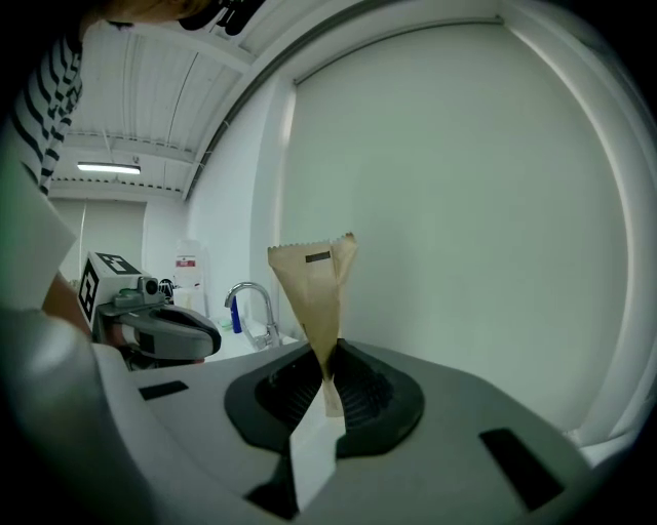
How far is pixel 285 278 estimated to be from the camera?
86 millimetres

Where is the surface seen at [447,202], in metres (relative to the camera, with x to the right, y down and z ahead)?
(0.345, -0.179, 0.373)

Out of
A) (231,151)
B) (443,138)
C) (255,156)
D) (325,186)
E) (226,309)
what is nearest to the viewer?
(443,138)

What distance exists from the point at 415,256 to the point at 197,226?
2.42 meters

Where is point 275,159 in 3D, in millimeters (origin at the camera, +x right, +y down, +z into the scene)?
(-310, -602, 771)

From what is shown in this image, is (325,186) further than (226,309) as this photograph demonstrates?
No

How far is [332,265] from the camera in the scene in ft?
0.29

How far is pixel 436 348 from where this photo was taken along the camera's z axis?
381 mm

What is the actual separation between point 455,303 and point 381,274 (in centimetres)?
24.0

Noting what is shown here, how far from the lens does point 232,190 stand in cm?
87.2

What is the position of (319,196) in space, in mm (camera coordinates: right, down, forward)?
(-42, -295, 647)

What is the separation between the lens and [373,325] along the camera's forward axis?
505 mm

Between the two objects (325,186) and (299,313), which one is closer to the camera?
(299,313)

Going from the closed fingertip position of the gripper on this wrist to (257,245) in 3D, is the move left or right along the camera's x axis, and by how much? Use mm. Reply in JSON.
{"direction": "left", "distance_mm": 348}

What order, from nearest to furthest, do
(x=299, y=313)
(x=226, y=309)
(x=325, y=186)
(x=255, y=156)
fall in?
(x=299, y=313)
(x=325, y=186)
(x=255, y=156)
(x=226, y=309)

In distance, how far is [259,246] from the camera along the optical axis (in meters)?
0.73

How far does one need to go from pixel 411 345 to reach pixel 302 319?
1.628 ft

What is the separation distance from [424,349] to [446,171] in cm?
55.2

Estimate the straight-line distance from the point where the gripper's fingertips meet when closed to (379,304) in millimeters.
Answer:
432

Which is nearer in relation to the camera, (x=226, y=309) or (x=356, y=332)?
(x=356, y=332)

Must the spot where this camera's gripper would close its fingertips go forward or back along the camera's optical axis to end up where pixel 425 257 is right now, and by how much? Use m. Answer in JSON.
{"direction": "forward", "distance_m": 0.308}

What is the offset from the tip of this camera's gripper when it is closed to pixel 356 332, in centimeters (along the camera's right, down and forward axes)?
(10.8, 20.3, 43.3)

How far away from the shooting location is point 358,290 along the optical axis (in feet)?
1.77

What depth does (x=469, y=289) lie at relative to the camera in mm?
340

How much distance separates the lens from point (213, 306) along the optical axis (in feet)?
3.69

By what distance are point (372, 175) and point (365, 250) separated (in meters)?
0.28

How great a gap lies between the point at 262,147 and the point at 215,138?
1851 millimetres
